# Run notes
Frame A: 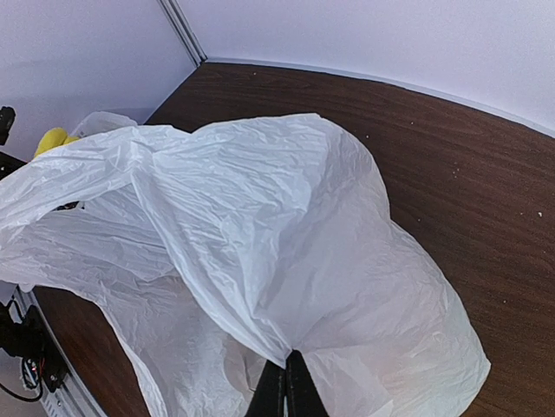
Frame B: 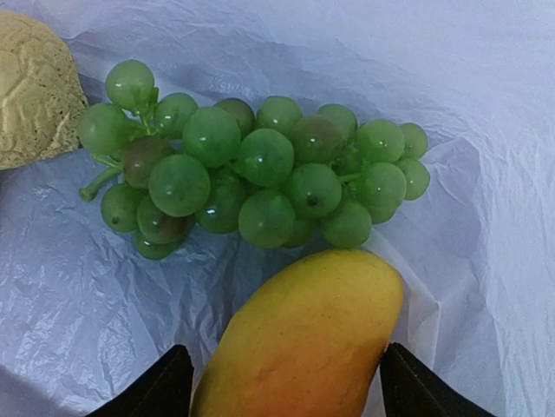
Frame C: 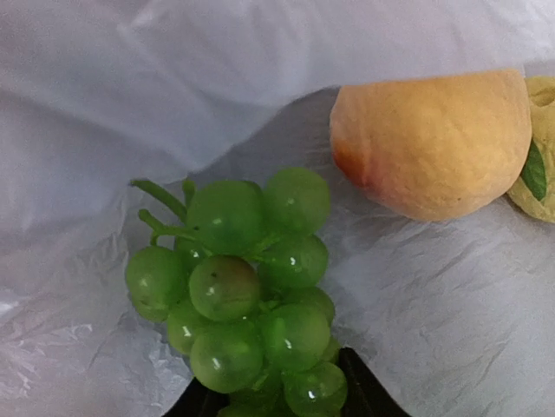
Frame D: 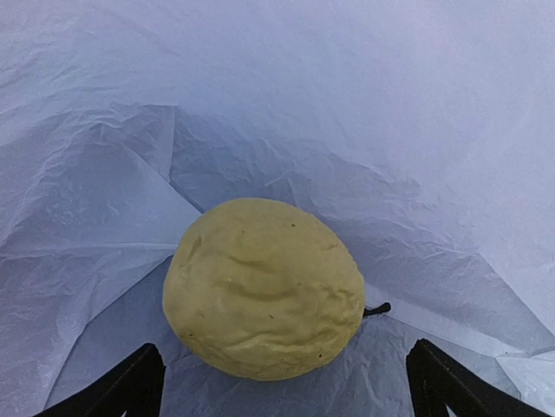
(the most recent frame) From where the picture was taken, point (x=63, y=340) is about 11.6 cm away.
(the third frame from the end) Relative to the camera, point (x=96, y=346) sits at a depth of 10.3 cm.
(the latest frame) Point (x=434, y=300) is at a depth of 14.6 cm.
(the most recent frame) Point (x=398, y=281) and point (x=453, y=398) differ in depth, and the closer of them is point (x=453, y=398).
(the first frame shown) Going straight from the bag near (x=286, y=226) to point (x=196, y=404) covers 23.1 cm.
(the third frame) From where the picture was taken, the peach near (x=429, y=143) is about 7.8 cm away.
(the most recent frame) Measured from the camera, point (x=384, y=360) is 12.6 cm away.
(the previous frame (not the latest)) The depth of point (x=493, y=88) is 7.5 cm.
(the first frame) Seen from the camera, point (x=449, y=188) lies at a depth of 34.7 cm.
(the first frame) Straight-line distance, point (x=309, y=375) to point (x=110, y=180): 12.6 cm.
